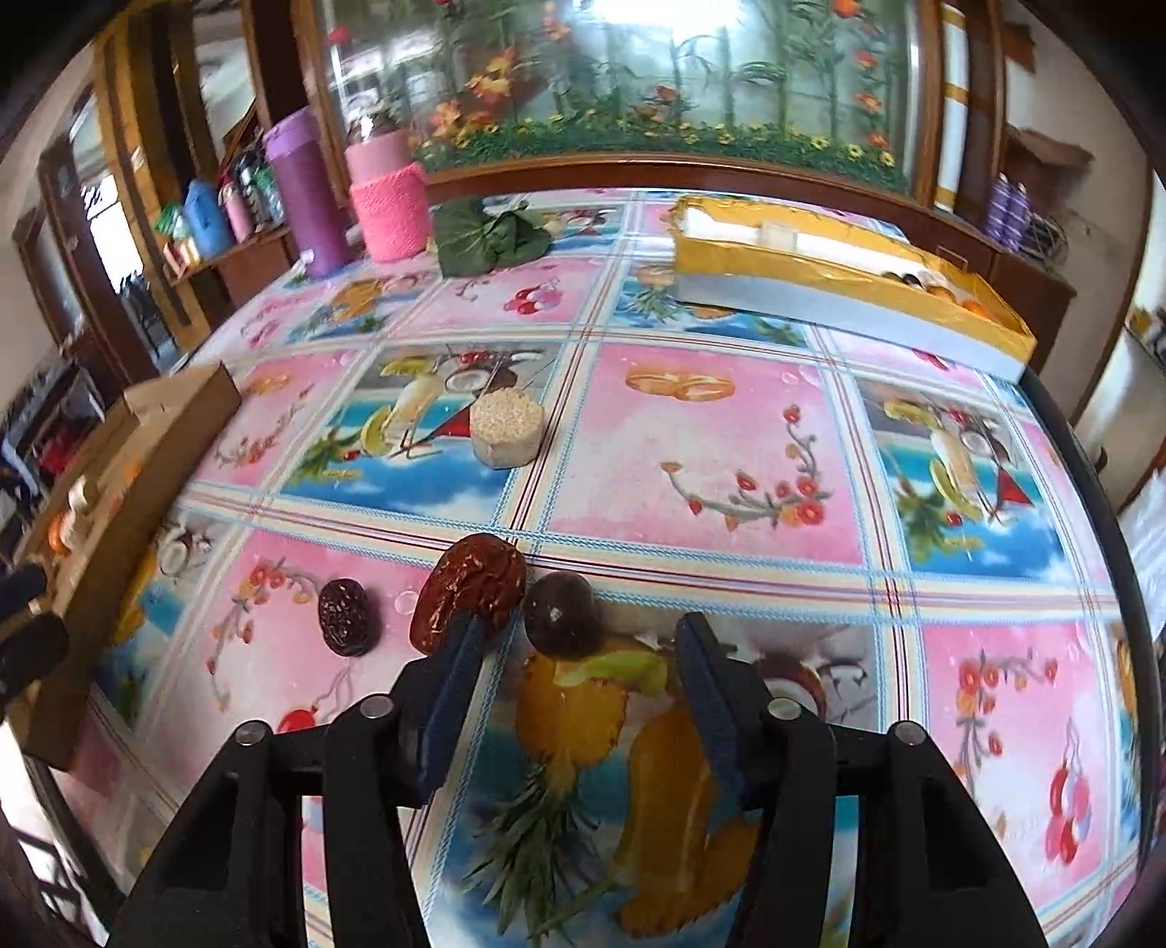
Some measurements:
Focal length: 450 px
- the dark round fruit at column 560, row 613 - width: 0.022 meters
- depth at the red fruit at column 293, row 719: 0.121 meters
- farther target (the dark round fruit at column 560, row 613, the purple flask at column 318, row 225): the purple flask
